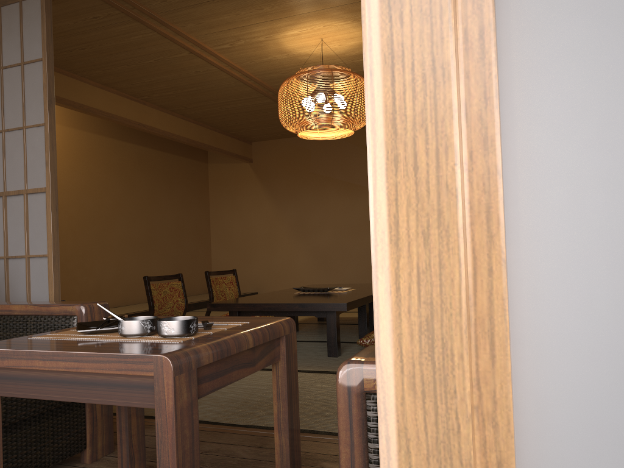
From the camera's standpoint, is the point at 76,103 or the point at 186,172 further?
the point at 186,172

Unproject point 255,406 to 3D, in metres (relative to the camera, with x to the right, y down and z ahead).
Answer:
(-0.25, 0.71, 2.38)

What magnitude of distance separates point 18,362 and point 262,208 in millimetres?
7611

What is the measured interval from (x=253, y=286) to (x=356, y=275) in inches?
68.6

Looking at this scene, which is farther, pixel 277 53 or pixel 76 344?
pixel 277 53

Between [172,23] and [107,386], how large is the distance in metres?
3.83

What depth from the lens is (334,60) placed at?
16.9ft

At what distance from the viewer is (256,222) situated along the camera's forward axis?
28.4ft

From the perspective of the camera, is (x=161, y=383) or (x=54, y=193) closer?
(x=161, y=383)

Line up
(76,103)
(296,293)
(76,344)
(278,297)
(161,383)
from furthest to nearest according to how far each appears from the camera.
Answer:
1. (76,103)
2. (296,293)
3. (278,297)
4. (76,344)
5. (161,383)

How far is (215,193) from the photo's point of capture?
29.3 feet

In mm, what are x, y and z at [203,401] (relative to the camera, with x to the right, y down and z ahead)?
(-506, 728, 2512)

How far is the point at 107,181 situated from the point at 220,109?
1.68 m

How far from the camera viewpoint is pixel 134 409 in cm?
156

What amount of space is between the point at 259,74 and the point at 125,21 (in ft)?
5.27

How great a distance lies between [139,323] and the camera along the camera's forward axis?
114cm

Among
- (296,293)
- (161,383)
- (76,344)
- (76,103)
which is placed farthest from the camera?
(76,103)

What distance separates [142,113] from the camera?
20.3 feet

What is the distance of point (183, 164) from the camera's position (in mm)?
8312

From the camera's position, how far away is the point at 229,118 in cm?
714

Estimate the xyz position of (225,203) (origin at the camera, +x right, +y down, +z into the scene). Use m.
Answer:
(-1.43, -0.68, 8.87)

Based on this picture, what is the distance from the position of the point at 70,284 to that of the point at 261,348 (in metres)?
5.56

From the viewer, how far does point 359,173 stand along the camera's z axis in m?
8.04
